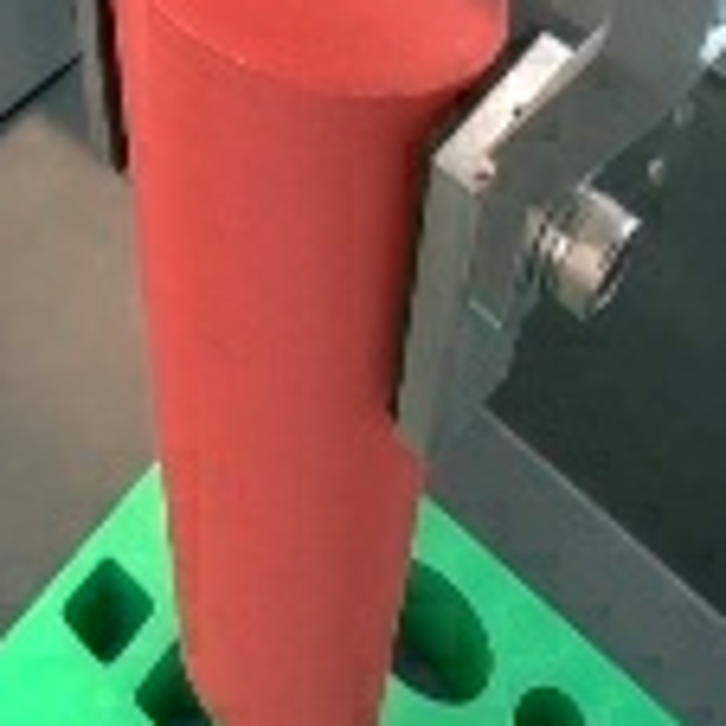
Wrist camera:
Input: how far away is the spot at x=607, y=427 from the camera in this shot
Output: about 45.0 cm
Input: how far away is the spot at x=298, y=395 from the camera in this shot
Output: about 13.8 cm
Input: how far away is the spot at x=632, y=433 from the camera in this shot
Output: about 44.4 cm
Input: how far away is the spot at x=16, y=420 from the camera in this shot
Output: about 45.8 cm
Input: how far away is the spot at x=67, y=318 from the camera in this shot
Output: about 49.1 cm
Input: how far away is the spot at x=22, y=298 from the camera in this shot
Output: about 49.4 cm
